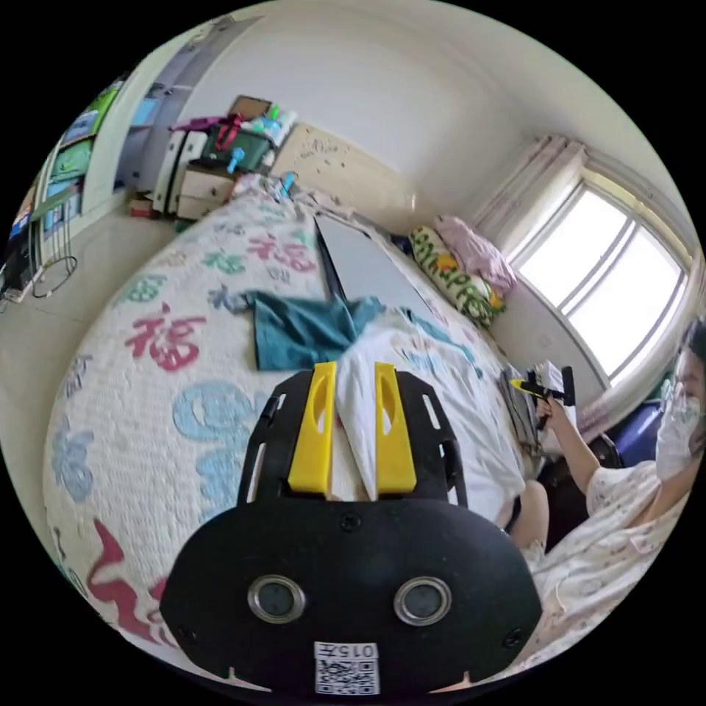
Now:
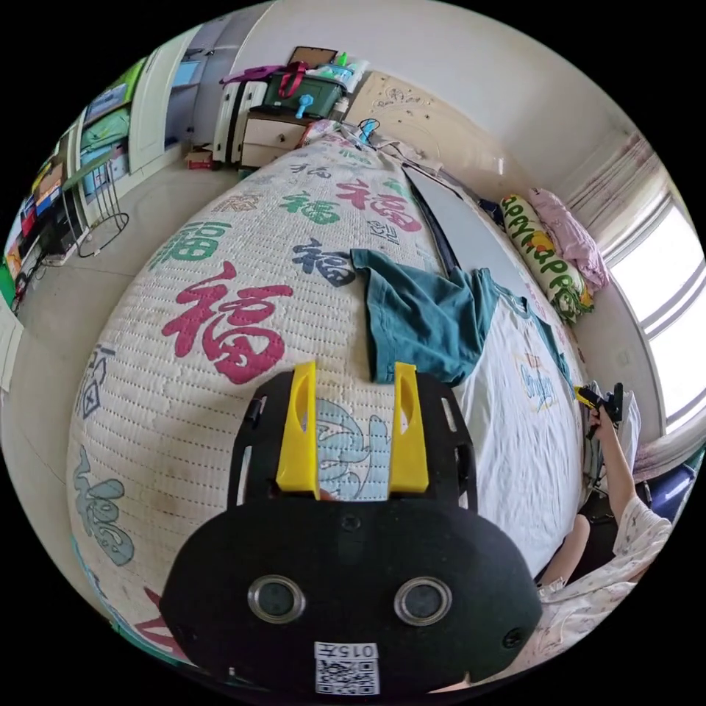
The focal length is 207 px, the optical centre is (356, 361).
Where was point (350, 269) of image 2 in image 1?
[245, 304]
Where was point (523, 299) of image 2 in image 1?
[408, 310]
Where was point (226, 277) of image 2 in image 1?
[163, 312]
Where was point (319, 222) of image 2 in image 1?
[229, 272]
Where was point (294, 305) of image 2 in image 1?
[206, 328]
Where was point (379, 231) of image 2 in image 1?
[275, 275]
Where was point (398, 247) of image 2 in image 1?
[289, 285]
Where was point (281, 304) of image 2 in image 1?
[198, 327]
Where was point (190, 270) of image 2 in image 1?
[140, 308]
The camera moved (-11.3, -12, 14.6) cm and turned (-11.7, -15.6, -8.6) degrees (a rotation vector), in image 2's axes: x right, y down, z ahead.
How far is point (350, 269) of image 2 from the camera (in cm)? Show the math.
Match in image 1: (245, 304)
Lens distortion: too large to triangulate
Estimated depth: about 38.0 cm
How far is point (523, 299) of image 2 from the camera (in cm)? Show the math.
Match in image 1: (408, 310)
Lens distortion: too large to triangulate
Estimated depth: about 69.3 cm
